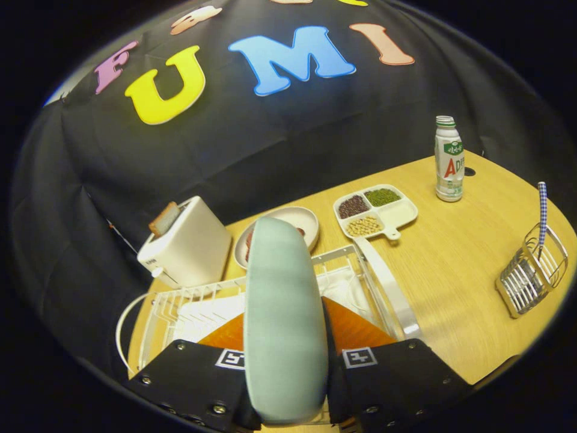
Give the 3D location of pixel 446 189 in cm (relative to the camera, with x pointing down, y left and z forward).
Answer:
(-6.8, -32.2, 30.6)

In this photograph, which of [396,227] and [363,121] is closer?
[396,227]

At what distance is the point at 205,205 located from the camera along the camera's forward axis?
1.389ft

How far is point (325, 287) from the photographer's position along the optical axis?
28.6 centimetres

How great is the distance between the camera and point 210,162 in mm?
564

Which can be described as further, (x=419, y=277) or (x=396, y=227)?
(x=396, y=227)

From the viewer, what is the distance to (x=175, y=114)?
465 millimetres

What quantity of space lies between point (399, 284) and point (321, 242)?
0.19 metres

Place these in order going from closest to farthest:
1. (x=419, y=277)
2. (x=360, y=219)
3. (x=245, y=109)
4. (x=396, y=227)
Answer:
1. (x=419, y=277)
2. (x=396, y=227)
3. (x=360, y=219)
4. (x=245, y=109)

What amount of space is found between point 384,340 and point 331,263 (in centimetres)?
24.8

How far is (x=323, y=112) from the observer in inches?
20.87

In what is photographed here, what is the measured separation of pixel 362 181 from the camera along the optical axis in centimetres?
52.4

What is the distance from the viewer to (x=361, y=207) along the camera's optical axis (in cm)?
40.7

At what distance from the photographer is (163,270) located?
299mm

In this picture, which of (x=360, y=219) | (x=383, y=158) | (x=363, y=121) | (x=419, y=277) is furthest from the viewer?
(x=383, y=158)

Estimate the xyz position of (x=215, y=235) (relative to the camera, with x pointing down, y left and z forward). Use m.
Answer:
(0.047, 0.163, 0.416)

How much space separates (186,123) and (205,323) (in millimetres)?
618

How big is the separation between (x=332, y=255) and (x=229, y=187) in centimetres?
47.0

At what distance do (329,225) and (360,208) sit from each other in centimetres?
8.2

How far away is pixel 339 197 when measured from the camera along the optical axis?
50.3 centimetres

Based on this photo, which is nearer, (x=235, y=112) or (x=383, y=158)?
(x=235, y=112)

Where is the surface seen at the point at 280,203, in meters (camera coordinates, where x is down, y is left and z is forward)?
(-0.050, 0.028, 0.663)

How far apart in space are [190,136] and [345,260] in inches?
22.98
